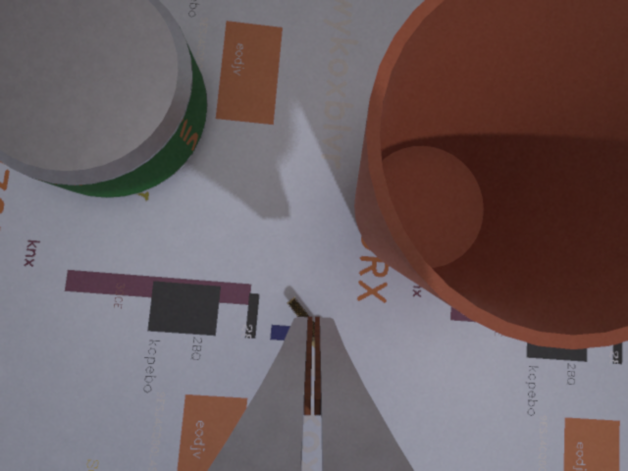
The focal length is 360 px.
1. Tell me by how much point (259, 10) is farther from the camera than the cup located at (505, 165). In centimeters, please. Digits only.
2.4
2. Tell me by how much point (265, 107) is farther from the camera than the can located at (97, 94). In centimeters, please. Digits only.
4.0
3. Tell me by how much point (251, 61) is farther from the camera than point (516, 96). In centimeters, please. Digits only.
4.6
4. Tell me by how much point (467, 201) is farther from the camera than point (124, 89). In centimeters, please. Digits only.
3.7
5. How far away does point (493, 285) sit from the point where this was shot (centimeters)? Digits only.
12.5
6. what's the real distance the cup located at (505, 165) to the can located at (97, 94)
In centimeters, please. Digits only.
16.2
